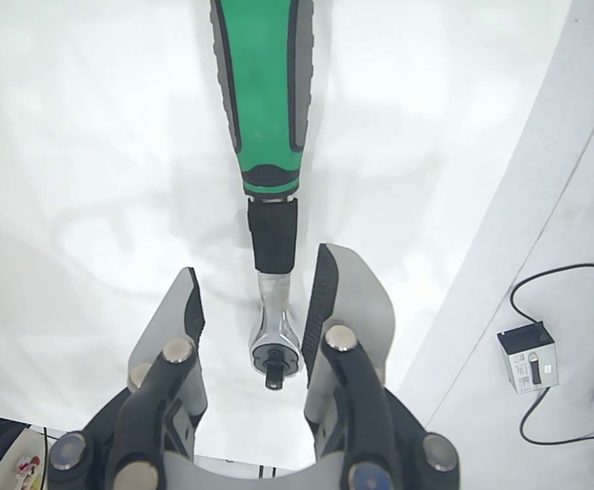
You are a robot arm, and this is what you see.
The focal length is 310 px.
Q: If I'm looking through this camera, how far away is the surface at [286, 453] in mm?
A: 274 millimeters
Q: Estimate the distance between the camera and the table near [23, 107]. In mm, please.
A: 122 millimeters
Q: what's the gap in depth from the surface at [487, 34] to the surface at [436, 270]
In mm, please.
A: 53 millimeters
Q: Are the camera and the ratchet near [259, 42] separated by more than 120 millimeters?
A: No
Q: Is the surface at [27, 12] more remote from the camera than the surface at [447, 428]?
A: No
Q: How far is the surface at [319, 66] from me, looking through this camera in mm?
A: 109 millimeters
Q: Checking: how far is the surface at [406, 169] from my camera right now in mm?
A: 128 millimeters
